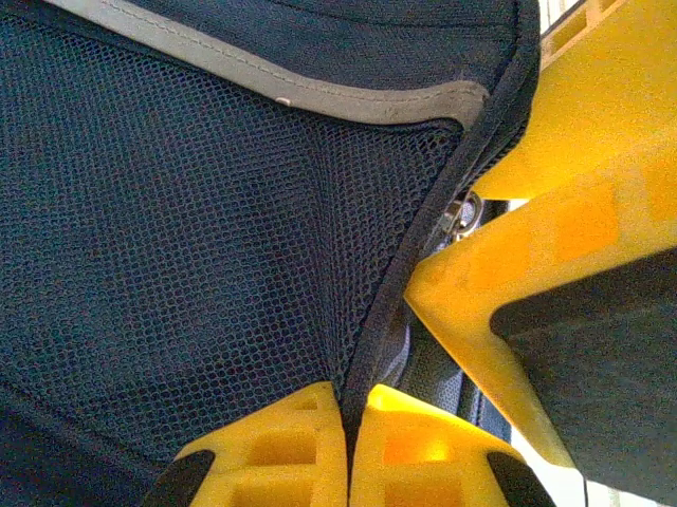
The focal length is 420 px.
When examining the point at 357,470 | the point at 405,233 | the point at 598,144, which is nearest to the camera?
the point at 357,470

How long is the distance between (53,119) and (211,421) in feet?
0.33

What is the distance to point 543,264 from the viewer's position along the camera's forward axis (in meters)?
0.05

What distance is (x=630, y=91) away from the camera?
88mm

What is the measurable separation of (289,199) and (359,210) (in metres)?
0.03

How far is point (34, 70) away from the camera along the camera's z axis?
12.7 centimetres

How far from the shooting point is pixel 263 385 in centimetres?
9.9

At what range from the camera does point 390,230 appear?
84 millimetres

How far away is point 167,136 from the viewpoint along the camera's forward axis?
4.62 inches

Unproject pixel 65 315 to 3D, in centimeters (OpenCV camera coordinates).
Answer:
(-7.0, 1.5, 10.7)

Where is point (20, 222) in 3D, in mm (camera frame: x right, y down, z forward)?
(-88, -9, 116)

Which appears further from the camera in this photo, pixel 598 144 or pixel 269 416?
pixel 598 144

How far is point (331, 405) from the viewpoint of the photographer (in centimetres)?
8.0

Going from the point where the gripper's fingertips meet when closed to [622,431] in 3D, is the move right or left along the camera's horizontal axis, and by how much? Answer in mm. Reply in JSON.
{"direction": "right", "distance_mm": 33}

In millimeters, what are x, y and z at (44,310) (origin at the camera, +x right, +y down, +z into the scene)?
(-75, 14, 107)

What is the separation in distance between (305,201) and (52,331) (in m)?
0.07

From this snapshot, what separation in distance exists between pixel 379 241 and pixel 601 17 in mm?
61

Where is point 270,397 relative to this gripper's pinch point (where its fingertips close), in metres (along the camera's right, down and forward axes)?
(-0.017, 0.000, 0.006)

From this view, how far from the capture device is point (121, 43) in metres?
0.13

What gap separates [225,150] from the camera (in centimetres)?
11.5

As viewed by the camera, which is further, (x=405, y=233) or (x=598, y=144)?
(x=598, y=144)

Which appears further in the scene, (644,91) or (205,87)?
(205,87)

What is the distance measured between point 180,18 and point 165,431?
114mm

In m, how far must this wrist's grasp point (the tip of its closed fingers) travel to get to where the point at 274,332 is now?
0.02

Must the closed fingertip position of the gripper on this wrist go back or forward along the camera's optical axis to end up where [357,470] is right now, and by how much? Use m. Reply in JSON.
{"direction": "back", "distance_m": 0.034}

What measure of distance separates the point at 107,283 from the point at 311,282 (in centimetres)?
5.4

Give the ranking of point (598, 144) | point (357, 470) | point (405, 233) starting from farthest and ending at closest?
point (598, 144)
point (405, 233)
point (357, 470)
